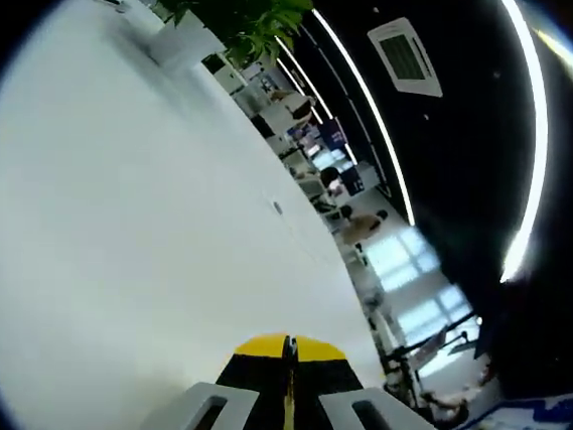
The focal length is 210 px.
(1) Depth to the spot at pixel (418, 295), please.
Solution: Approximately 372.0 centimeters
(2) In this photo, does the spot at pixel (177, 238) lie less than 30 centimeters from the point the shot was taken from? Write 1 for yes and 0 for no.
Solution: 1
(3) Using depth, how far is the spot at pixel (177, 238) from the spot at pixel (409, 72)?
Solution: Approximately 261.9 centimeters
